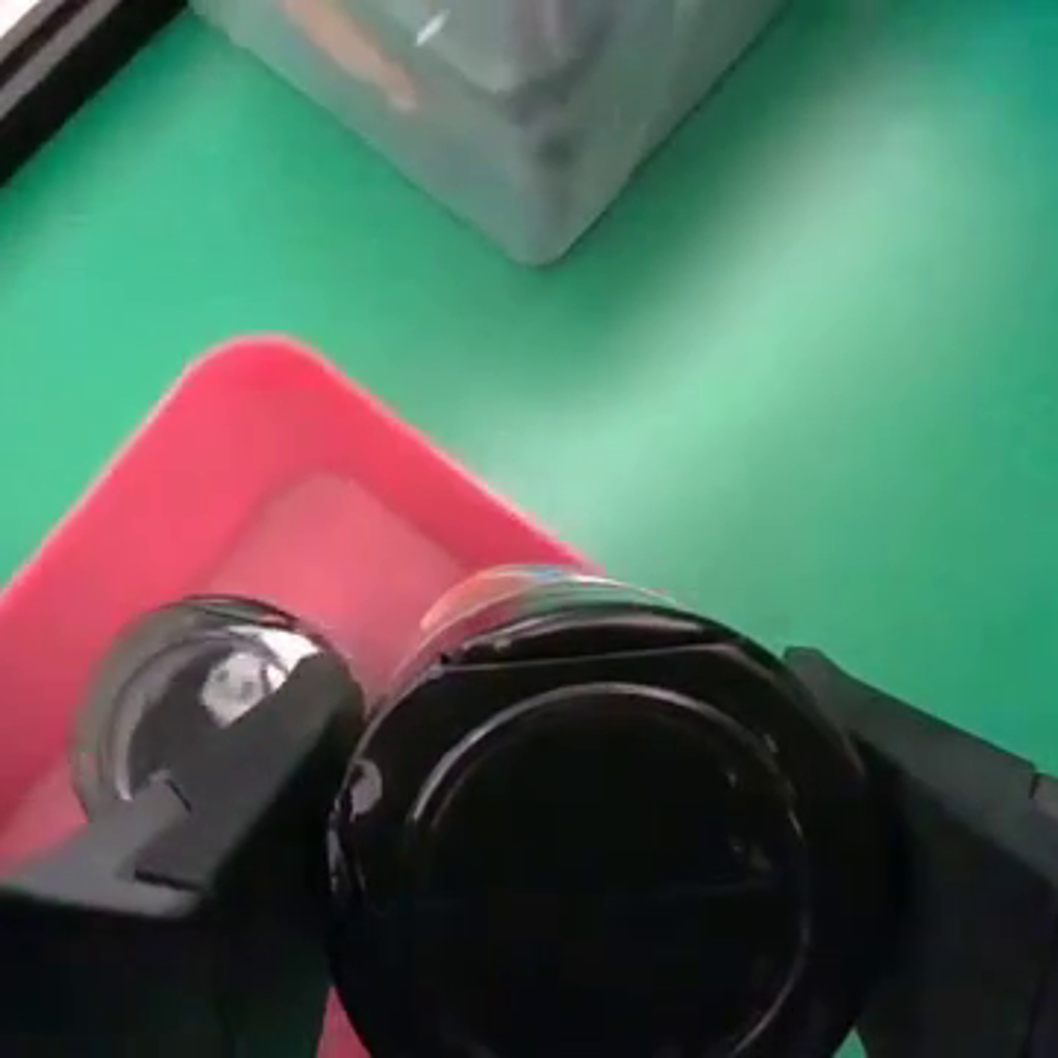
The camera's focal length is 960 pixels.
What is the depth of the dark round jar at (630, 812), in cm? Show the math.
True span ≈ 4.2 cm
Edges: (333, 812), (874, 812)
Span in the image = 874 - 333 = 541 px
Distance from the camera = focal length × true span / span in the image = 960 × 4.2 / 541 = 7.5 cm
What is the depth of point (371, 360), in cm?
27.0
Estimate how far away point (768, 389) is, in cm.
26.4
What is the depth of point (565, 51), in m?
0.175
